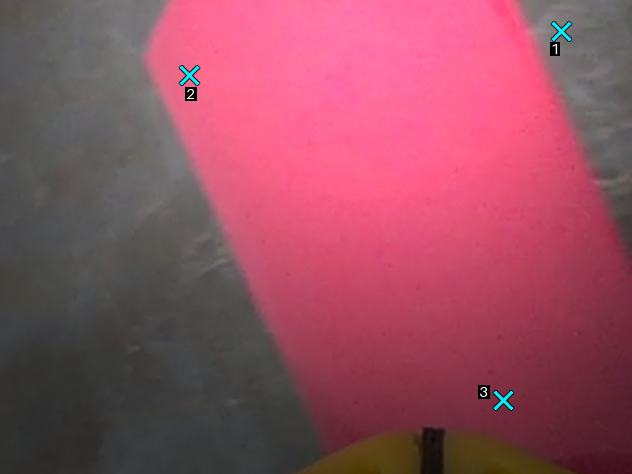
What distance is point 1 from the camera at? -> 4.2 inches
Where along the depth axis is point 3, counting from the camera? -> 5.4 inches
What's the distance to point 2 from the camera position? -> 7.6 inches
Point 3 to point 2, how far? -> 3.8 inches
